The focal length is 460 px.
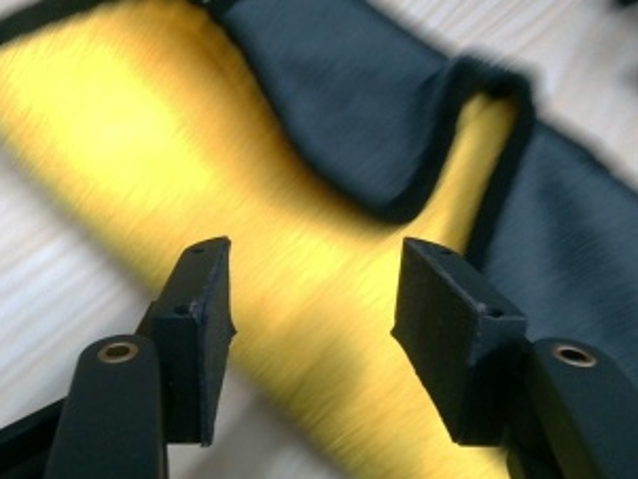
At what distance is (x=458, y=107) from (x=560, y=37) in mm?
134

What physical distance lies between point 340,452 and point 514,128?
0.527 feet

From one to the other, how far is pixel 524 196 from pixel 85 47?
18.1 cm

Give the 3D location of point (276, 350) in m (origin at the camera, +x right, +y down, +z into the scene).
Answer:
(-0.012, 0.032, 0.130)

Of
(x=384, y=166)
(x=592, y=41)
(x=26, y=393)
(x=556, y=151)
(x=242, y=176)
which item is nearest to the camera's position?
(x=26, y=393)

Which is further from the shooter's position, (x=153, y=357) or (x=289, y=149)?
(x=289, y=149)

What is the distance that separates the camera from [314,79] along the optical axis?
7.68 inches

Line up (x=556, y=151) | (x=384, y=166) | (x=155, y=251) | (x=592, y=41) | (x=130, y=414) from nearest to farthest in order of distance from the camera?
(x=130, y=414)
(x=155, y=251)
(x=384, y=166)
(x=556, y=151)
(x=592, y=41)

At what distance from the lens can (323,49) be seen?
20.6 cm

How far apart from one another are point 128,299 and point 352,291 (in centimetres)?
6.8

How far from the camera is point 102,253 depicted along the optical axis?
13.9cm

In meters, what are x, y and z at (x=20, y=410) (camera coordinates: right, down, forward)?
(-0.077, 0.044, 0.111)

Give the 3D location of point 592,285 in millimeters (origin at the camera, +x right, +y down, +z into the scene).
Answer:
(103, 17, 183)

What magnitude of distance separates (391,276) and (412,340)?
0.172 ft

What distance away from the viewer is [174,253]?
133mm

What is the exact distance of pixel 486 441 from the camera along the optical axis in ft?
0.26

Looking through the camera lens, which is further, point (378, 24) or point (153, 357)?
point (378, 24)

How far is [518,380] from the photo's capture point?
0.07 m

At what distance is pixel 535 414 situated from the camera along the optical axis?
70 millimetres

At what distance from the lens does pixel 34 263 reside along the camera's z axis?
131 millimetres

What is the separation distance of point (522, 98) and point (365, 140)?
0.09 metres

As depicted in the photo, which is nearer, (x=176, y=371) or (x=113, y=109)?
(x=176, y=371)

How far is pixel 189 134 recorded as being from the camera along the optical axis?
0.16 meters
